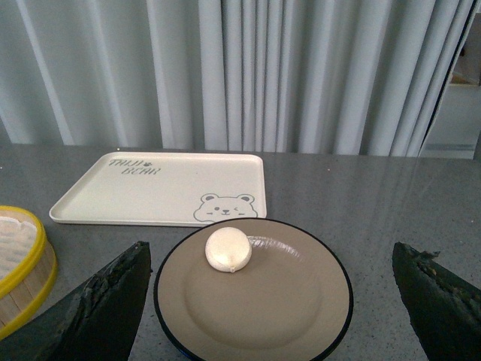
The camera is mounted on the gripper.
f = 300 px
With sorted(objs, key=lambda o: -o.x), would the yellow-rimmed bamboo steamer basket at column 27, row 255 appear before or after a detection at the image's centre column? After.
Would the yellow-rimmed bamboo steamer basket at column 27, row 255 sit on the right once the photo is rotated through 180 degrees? Yes.
